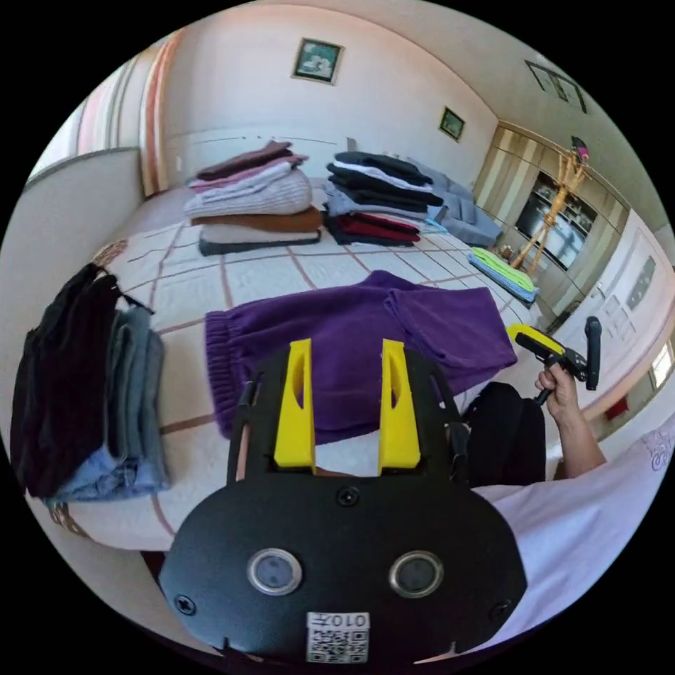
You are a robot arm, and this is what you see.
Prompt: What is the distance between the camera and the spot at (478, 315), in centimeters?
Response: Approx. 51.6 cm.

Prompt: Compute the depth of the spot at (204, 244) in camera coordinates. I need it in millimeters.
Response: Approx. 494 mm.

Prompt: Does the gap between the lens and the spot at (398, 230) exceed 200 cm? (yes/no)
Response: No.

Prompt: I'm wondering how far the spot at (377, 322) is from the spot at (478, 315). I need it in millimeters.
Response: Approx. 361 mm.

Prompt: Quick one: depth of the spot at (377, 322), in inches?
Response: Approx. 16.5 in.

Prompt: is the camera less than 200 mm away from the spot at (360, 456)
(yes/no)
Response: No.

